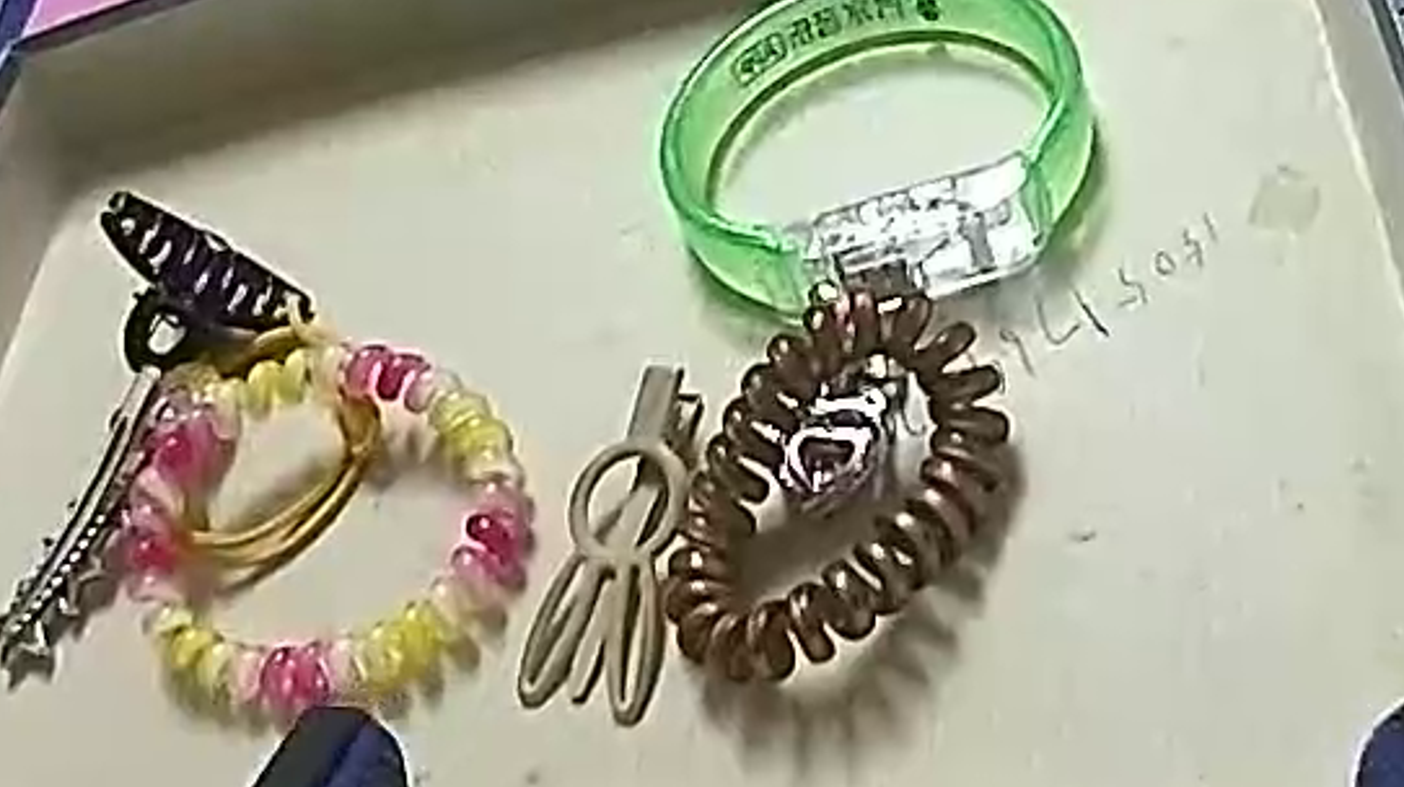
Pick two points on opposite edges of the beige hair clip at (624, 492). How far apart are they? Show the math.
Physical size ≈ 5.3 cm
Opposite edges: (582, 703), (649, 368)
Apparent size = sqrt((649 - 582)^2 + (703 - 368)^2) = 342 px
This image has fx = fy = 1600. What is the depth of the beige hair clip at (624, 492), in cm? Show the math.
Distance from the camera = focal length * physical size / apparent size = 1600 * 5.3 / 342 = 24.8 cm
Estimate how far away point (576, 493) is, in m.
0.243
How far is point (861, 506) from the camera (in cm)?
22.6
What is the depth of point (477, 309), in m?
0.282
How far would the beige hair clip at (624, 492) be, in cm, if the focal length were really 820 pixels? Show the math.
Distance from the camera = focal length * physical size / apparent size = 820 * 5.3 / 342 = 12.7 cm
